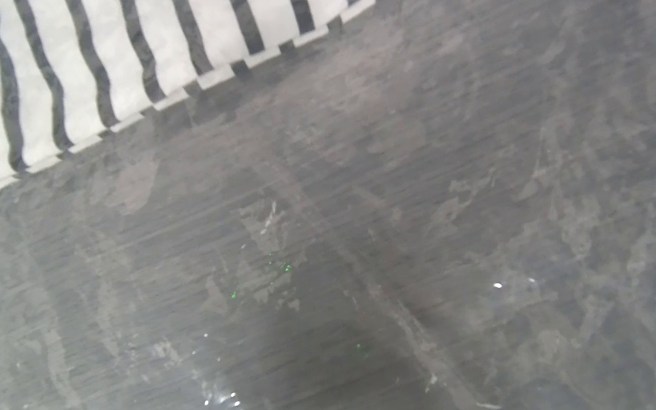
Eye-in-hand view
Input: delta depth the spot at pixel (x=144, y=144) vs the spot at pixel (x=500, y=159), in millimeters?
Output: Around 21 millimetres deeper.
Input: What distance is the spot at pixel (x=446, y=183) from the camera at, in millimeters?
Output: It's about 122 millimetres away.
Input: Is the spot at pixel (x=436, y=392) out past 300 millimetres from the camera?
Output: nope
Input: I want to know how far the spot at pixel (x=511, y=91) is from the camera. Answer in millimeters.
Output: The spot at pixel (x=511, y=91) sits about 122 millimetres away.
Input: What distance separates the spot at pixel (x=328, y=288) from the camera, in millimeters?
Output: Looks like 124 millimetres.
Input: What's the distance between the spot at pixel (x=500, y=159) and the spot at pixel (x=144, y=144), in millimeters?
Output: roughly 122 millimetres
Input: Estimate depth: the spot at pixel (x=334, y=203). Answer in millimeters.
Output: The camera is 127 millimetres from the spot at pixel (x=334, y=203).
